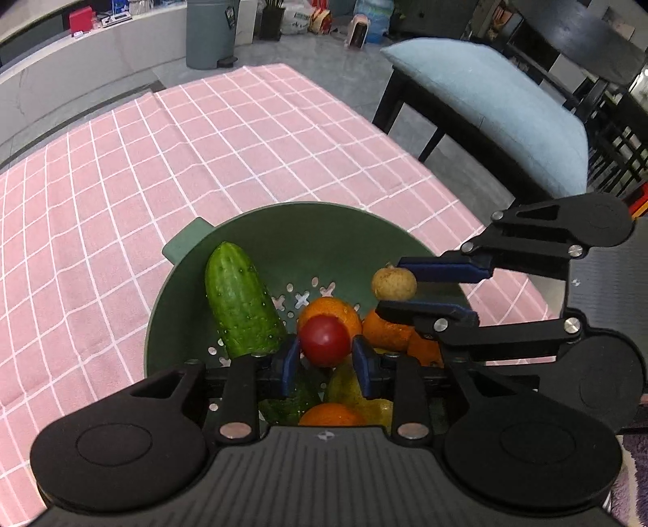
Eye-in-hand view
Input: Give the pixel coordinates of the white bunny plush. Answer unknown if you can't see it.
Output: unknown
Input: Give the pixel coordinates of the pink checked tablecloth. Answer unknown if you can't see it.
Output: (203, 142)
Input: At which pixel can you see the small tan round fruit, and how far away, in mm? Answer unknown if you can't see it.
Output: (394, 282), 171 mm
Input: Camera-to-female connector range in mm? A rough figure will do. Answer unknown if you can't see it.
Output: unknown
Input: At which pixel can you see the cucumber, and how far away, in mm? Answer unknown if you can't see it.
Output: (243, 304), 159 mm
